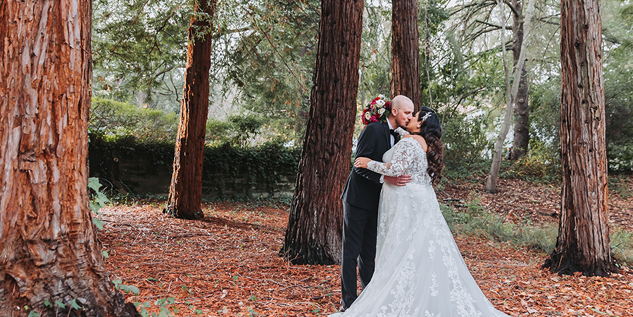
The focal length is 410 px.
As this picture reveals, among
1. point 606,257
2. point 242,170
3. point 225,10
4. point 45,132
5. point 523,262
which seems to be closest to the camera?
point 45,132

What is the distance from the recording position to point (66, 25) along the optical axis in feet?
7.64

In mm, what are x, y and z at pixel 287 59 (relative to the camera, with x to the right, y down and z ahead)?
(-790, -2660, 10945)

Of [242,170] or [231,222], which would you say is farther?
[242,170]

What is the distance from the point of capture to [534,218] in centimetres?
1084

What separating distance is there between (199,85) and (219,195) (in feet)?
15.8

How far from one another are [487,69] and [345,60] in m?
11.7

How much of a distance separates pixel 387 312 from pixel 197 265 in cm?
261

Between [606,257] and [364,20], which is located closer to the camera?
[606,257]

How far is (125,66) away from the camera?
980 cm

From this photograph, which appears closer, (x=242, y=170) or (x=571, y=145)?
(x=571, y=145)

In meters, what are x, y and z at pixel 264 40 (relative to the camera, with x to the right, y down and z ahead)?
(-1.34, -3.06, 10.55)

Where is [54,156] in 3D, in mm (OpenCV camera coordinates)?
(-1464, -9, 2279)

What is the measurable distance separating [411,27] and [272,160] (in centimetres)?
727

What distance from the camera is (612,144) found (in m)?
13.0

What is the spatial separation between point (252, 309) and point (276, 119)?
12892mm

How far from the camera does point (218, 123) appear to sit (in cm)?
1349

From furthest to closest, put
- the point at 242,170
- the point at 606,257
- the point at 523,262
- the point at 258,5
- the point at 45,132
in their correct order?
the point at 242,170 > the point at 258,5 > the point at 523,262 > the point at 606,257 > the point at 45,132

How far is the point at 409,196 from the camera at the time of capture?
3.44 metres

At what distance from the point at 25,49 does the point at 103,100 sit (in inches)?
419

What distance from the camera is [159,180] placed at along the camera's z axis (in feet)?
36.5

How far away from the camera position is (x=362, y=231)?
361 centimetres

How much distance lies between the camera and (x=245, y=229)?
307 inches
